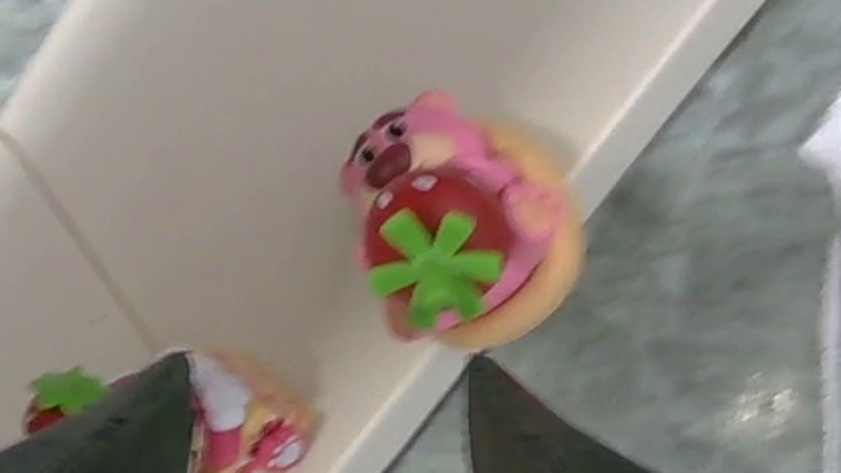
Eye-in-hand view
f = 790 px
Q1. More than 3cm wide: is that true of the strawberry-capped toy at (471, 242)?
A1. yep

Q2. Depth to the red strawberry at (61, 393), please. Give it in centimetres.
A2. It's roughly 18.5cm from the lens.

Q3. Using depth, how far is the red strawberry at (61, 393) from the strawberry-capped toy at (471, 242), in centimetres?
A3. About 10.2cm, straight-line.

